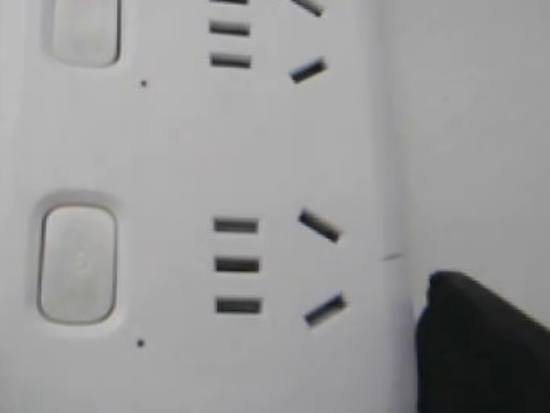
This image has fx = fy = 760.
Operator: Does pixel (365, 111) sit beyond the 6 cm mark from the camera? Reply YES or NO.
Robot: YES
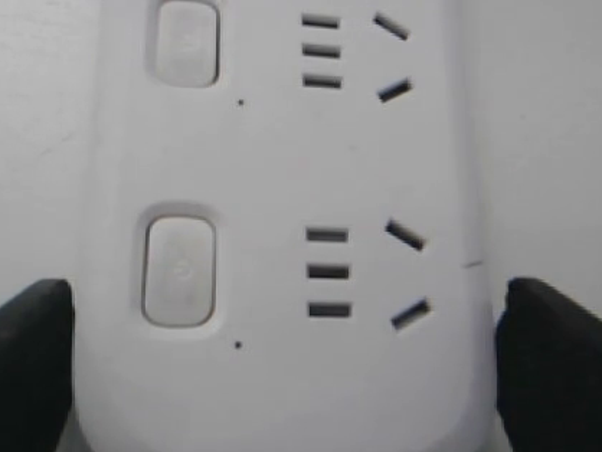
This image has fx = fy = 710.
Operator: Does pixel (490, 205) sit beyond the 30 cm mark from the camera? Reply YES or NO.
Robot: NO
